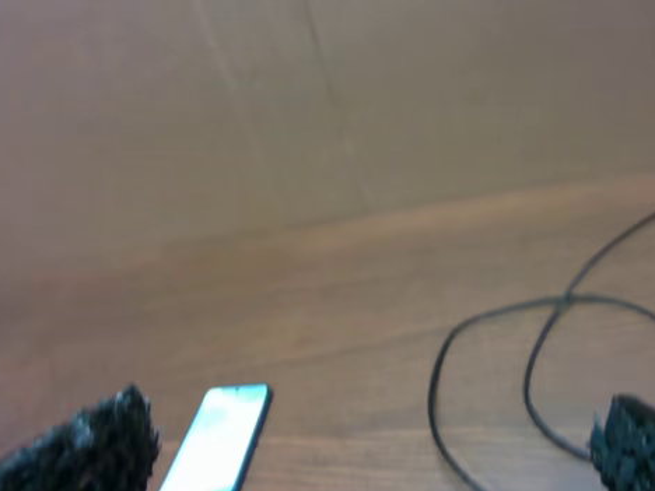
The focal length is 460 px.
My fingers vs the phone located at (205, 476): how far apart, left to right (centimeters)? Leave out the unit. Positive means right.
-16.1
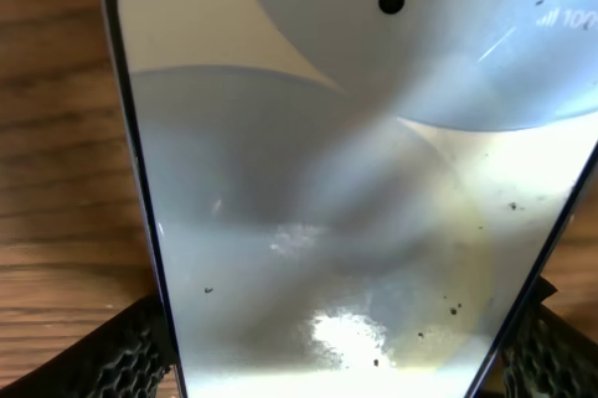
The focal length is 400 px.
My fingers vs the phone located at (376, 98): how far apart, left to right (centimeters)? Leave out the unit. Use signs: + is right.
1.0
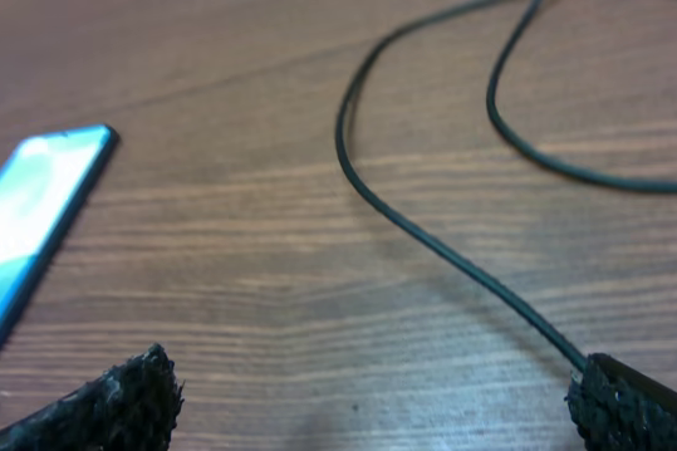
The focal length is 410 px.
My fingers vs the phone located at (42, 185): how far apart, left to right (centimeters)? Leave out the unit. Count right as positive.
-21.6
